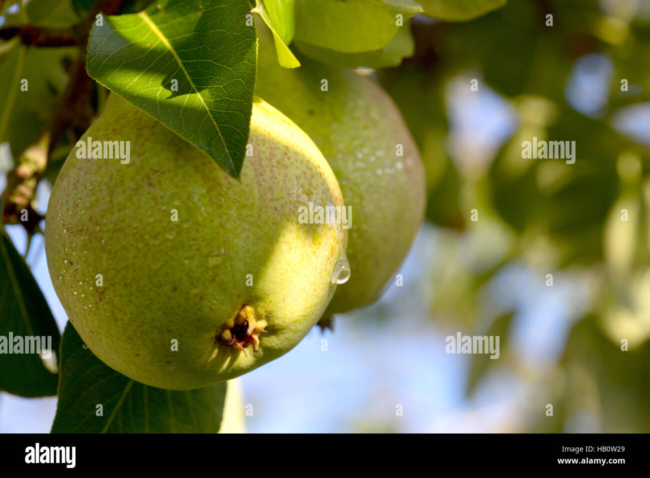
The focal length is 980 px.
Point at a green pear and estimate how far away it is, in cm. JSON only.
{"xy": [191, 248], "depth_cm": 23.2}
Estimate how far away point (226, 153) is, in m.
0.22
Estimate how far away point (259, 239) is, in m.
0.24
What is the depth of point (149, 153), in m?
0.24
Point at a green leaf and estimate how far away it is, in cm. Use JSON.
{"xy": [126, 399], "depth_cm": 28.6}
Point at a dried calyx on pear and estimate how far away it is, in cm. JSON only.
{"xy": [243, 330], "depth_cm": 24.1}
